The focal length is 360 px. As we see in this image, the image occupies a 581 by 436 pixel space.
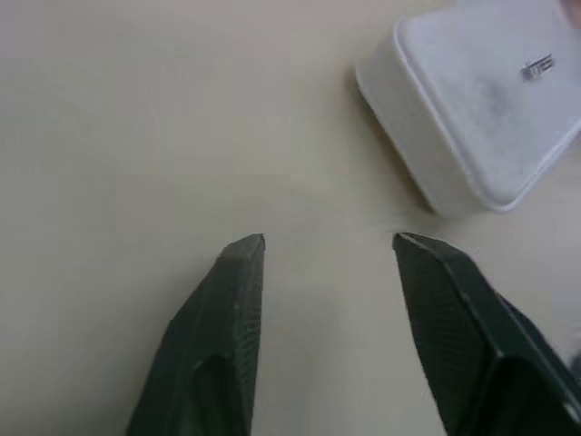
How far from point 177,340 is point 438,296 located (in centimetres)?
5.0

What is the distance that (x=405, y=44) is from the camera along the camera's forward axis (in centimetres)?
12.5

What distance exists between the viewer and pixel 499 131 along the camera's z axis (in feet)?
0.452

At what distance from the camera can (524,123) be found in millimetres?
146

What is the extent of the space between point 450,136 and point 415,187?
0.038 meters

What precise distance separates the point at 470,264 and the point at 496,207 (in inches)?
2.89

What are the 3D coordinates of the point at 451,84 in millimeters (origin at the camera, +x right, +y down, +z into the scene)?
(59, -49, 130)

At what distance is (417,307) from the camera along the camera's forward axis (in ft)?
0.277

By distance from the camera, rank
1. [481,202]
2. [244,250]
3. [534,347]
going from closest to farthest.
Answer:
[534,347] < [244,250] < [481,202]

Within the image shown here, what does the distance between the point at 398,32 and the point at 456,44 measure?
28mm

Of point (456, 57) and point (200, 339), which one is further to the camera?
point (456, 57)

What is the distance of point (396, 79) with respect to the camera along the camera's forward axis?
0.433 ft

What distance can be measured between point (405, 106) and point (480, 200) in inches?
1.76

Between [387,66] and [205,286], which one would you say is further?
[387,66]

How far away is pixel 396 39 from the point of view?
126mm

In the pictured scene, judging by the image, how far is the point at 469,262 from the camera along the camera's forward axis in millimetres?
72

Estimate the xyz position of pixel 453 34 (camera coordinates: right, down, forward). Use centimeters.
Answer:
(6.4, -7.2, 13.8)

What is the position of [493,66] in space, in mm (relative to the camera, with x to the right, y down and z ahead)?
(83, -63, 145)

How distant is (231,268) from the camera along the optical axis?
7.3cm

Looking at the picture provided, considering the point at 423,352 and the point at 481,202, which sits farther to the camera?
the point at 481,202

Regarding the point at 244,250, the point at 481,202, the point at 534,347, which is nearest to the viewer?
the point at 534,347

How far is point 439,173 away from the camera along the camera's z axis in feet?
0.456

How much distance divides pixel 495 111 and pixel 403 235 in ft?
0.259
